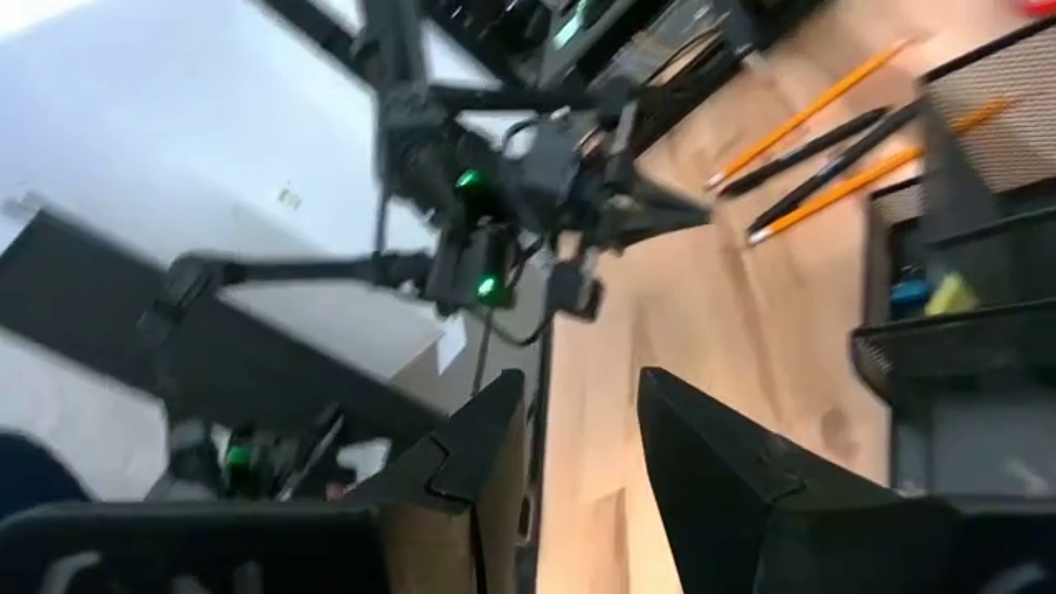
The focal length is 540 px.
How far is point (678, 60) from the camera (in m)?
0.706
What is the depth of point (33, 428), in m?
1.682
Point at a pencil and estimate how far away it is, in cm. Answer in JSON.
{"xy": [980, 116], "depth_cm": 26.6}
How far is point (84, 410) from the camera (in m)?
1.774
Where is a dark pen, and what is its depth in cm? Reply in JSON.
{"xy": [860, 124], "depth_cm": 40.1}
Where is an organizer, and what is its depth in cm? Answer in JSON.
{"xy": [1007, 231], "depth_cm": 19.0}
